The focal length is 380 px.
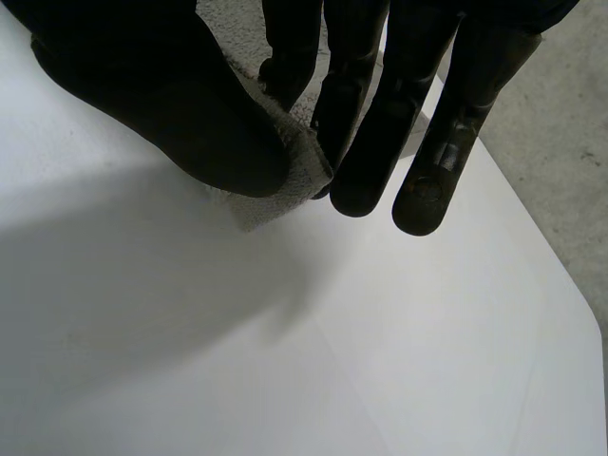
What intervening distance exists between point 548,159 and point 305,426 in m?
0.585

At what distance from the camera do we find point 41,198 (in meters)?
0.130

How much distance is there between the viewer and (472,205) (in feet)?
1.388

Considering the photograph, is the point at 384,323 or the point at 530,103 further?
the point at 530,103

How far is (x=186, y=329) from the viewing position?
14.2cm

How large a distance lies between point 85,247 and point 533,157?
0.634m

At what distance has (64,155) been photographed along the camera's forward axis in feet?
0.464

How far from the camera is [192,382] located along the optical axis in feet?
0.442

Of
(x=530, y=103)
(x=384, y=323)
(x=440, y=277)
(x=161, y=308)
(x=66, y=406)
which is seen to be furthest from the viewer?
(x=530, y=103)

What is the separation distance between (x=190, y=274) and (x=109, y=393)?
52 mm

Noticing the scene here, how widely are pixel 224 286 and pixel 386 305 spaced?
0.112m

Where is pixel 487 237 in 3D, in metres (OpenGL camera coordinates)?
(0.202, -0.013, -0.403)

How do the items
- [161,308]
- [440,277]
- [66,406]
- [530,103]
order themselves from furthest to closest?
[530,103]
[440,277]
[161,308]
[66,406]

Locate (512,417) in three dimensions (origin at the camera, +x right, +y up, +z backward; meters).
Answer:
(0.155, -0.141, -0.271)

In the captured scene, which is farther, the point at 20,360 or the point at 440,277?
the point at 440,277

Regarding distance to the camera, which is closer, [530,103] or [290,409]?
[290,409]

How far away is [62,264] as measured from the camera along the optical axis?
12.5cm

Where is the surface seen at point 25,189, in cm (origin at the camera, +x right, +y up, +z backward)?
(-9.5, 1.2, -12.8)

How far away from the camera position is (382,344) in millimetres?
211

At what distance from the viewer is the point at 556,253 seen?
1.945 feet

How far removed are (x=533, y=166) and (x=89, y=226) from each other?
633 mm

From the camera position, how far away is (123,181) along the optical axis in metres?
0.153

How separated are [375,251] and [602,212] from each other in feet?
1.618
